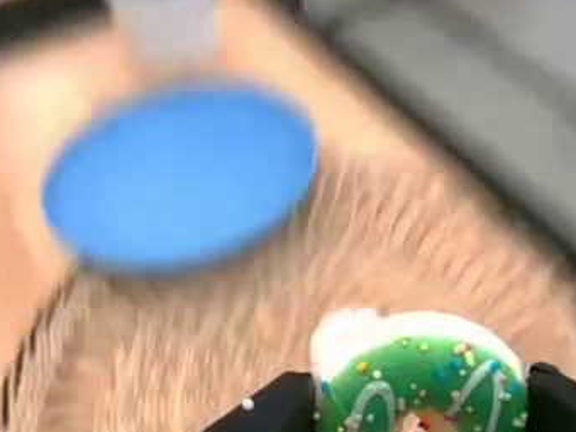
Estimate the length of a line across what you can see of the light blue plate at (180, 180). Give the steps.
Real size: about 19.1 cm
Edges: (62, 239), (306, 117)
Size in pixels = sqrt((306 - 62)^2 + (239 - 117)^2) = 273 px
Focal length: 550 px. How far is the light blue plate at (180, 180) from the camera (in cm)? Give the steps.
Depth = focal length * real size / size in pixels = 550 * 19.1 / 273 = 38.5 cm
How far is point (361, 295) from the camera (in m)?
0.367
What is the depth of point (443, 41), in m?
2.017
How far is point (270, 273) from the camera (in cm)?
37.7
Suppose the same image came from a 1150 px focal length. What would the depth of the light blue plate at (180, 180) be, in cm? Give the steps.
Depth = focal length * real size / size in pixels = 1150 * 19.1 / 273 = 80.5 cm
